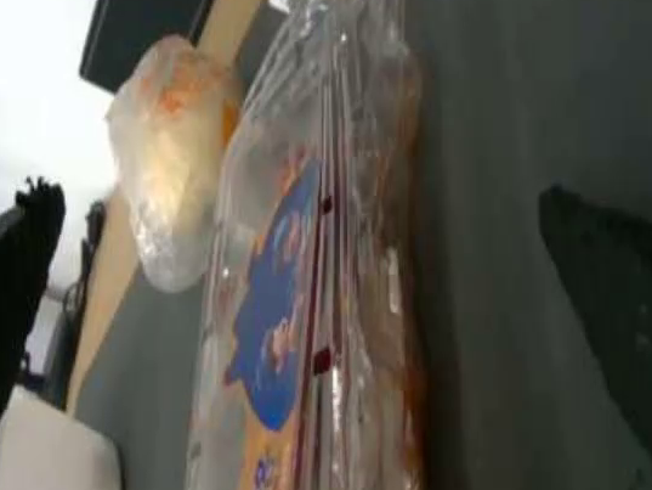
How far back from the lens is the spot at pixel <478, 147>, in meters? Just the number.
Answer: 0.178
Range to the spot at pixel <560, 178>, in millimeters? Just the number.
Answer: 151
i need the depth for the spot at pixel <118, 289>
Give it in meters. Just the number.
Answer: 0.614
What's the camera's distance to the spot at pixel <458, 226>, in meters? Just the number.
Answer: 0.178
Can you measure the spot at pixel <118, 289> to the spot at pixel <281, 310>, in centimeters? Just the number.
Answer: 48.0
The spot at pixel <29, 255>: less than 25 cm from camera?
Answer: Yes
